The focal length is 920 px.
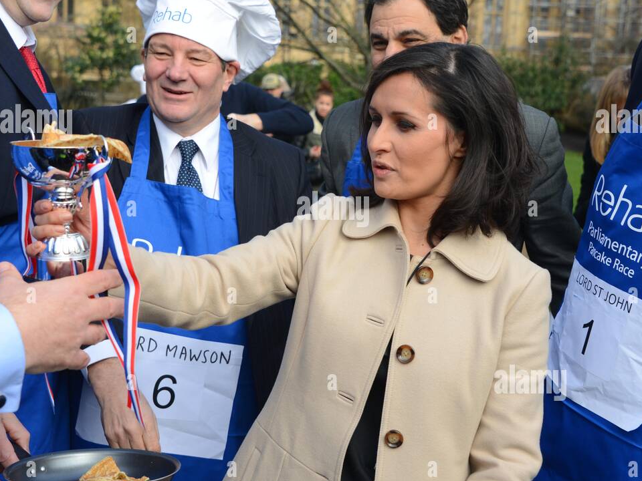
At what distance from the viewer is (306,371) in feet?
7.56

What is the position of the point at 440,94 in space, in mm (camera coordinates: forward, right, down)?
(2367, 308, -377)

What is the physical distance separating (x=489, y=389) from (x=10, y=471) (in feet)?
3.67

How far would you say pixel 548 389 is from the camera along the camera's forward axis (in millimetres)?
2765

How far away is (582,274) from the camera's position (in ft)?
8.83

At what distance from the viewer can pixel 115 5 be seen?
1125 inches

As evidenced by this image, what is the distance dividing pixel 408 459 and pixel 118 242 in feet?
2.81

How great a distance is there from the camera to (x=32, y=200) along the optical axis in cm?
217

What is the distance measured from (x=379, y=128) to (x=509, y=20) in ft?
106

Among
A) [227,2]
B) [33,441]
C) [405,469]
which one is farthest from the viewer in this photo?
[227,2]

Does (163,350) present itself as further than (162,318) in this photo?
Yes

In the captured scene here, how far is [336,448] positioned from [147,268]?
631 millimetres

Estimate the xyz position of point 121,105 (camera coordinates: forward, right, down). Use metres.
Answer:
(3.39, -0.73, -0.49)

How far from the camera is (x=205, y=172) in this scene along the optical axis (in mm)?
3169

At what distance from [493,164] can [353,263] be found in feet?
1.51

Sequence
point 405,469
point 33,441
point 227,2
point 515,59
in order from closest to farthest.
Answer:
point 405,469
point 33,441
point 227,2
point 515,59

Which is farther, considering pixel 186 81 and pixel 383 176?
pixel 186 81

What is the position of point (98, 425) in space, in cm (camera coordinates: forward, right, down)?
(286, -69, 58)

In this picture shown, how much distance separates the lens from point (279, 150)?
3.33 metres

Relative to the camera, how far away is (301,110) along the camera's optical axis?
786cm

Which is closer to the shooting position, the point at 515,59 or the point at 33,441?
the point at 33,441

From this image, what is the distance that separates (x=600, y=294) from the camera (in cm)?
258

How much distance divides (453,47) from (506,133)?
0.89 ft
